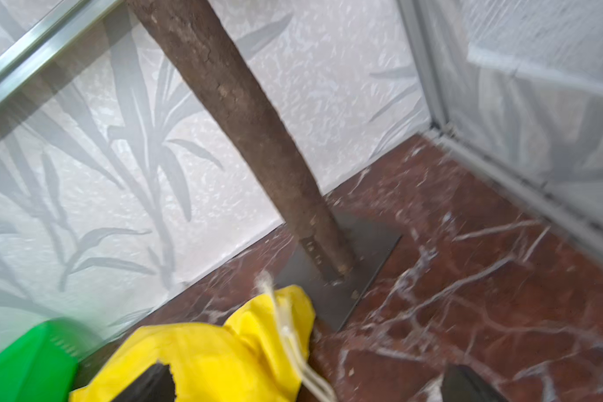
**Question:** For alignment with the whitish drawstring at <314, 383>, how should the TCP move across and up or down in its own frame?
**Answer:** Right: 5 millimeters, then down: 215 millimeters

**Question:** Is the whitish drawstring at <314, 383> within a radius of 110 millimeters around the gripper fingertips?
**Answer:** No

